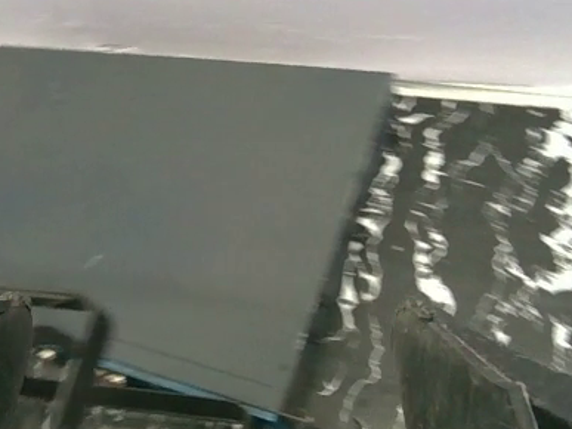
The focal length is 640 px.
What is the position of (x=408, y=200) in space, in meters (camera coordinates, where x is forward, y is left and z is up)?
(0.512, -0.095, 0.011)

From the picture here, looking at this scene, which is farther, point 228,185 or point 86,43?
point 86,43

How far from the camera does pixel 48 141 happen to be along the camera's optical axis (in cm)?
58.6

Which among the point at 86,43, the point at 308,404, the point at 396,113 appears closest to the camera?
the point at 308,404

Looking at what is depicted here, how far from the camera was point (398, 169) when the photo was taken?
53.0 centimetres

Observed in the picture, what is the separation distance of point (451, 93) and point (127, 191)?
0.937ft

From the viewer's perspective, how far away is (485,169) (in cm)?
51.1

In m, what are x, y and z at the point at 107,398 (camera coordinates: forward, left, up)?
(0.442, 0.127, -0.130)

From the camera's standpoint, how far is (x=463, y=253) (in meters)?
0.48

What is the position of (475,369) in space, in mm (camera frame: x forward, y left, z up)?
(101, -29, -24)

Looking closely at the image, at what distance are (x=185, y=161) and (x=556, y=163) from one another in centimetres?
28.9

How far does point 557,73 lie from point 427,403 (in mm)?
469

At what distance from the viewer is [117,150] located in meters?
0.56

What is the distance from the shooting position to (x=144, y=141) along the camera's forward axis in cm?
55.5

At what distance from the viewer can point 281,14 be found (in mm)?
572

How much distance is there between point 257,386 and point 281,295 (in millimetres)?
66

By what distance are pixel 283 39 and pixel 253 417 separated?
34.4 centimetres

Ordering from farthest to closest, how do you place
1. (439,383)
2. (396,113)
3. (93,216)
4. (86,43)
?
(86,43)
(396,113)
(93,216)
(439,383)

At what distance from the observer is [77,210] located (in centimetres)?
53.1

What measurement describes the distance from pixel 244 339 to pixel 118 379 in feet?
0.33

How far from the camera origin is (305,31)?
582 mm

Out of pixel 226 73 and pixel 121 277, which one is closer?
pixel 121 277

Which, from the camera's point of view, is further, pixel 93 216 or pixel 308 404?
pixel 93 216
